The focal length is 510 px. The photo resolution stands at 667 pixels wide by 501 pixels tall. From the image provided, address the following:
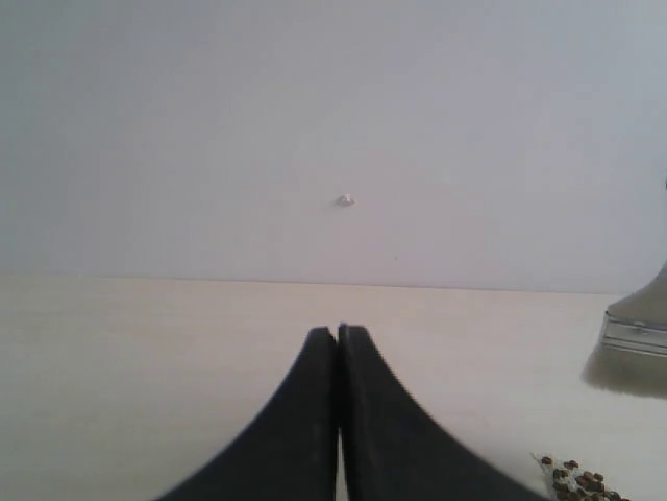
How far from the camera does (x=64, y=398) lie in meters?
0.450

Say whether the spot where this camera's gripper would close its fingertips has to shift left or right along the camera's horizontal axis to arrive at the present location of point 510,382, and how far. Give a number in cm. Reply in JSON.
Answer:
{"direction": "right", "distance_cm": 18.5}

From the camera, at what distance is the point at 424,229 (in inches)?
27.63

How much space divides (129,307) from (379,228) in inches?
12.93

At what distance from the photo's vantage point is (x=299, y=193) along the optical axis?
660mm

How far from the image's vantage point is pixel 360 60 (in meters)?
0.602

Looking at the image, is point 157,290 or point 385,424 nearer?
point 385,424

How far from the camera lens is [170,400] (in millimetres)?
461

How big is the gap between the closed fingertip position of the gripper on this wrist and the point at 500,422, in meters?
0.418

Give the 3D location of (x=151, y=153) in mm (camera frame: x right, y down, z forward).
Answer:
(-216, -88, 618)

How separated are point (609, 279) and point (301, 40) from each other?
56.4cm

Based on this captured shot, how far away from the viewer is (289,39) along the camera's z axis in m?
0.583

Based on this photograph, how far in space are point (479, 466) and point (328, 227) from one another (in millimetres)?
620

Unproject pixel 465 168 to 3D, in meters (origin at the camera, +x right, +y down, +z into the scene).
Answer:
(0.175, -0.077, 0.672)

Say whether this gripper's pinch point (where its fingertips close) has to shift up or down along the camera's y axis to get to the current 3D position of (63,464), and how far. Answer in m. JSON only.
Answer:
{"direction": "down", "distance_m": 0.143}

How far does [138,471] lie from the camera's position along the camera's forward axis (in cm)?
38.3

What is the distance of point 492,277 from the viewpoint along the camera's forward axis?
2.448 ft

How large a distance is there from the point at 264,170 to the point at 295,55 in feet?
0.467

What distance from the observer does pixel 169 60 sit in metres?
0.578

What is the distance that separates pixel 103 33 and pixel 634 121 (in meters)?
0.652

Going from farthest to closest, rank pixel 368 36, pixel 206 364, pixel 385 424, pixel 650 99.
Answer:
pixel 650 99
pixel 368 36
pixel 206 364
pixel 385 424

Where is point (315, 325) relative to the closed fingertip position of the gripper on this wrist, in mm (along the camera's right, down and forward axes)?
(-21, 85, 494)

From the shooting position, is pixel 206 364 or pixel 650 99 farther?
pixel 650 99

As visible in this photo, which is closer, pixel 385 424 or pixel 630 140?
pixel 385 424

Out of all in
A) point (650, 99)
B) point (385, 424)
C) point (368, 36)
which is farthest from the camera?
point (650, 99)

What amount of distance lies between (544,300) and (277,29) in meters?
0.523

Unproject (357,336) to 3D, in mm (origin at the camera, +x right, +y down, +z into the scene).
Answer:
(6, 23, 110)
